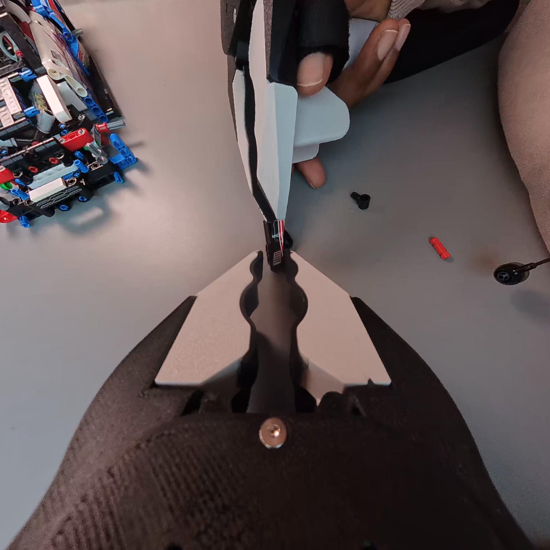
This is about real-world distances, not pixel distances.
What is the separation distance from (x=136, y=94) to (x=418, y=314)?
32.2 cm

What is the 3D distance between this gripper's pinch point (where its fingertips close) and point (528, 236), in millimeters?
170

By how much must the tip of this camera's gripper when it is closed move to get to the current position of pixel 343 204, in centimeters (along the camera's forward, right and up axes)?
(2.2, 5.2, 3.9)

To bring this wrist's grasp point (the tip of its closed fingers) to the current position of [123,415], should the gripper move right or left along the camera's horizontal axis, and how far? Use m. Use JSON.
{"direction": "left", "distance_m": 0.037}

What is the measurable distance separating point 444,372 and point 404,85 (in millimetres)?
240

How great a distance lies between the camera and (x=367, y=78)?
14.9 centimetres

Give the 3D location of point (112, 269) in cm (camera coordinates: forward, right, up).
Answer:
(17.2, -12.1, 0.4)

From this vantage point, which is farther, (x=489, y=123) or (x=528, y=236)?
(x=489, y=123)

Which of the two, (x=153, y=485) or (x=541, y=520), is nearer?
(x=153, y=485)

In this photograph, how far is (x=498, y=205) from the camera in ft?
0.537

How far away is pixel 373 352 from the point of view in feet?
0.238

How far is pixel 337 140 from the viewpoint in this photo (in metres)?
0.194

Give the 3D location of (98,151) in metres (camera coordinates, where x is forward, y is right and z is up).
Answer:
(0.177, -0.135, 0.095)

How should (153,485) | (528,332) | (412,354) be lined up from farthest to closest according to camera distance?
(528,332) > (412,354) > (153,485)

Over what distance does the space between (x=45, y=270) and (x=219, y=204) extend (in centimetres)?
14.1

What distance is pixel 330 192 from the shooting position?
178 mm

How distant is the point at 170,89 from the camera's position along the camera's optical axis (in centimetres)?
23.1

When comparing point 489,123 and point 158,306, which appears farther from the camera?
point 489,123

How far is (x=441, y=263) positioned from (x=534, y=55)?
0.567 ft

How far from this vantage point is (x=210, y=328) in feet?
0.264

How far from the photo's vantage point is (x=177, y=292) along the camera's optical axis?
162 millimetres

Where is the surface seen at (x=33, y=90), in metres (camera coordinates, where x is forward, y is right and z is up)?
(0.186, -0.195, 0.149)

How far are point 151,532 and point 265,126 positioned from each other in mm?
144

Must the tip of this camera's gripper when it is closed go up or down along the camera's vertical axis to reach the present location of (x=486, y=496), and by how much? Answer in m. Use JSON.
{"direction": "down", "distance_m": 0.057}

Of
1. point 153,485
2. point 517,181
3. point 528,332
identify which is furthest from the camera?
point 517,181

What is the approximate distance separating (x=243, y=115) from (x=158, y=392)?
0.523ft

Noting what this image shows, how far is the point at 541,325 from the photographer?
0.449ft
